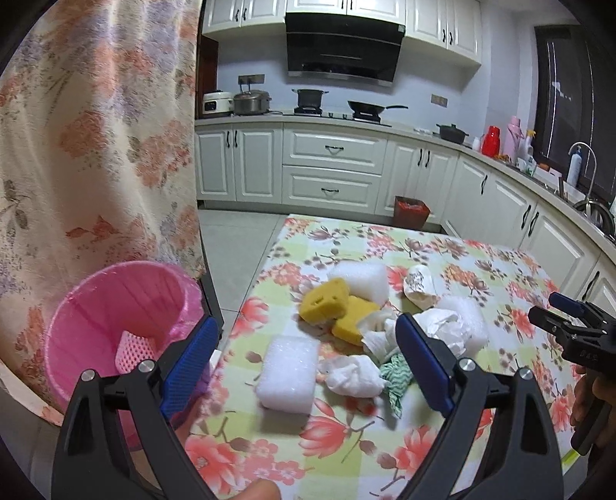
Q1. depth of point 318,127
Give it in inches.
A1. Around 57.4 inches.

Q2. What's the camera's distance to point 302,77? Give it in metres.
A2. Around 1.663 metres.

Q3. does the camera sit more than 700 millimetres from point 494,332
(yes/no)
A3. No.

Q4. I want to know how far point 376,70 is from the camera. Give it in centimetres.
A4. Around 146.6 centimetres.

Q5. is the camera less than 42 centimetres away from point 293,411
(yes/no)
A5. Yes.

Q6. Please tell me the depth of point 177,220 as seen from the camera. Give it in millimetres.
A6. Around 514 millimetres.

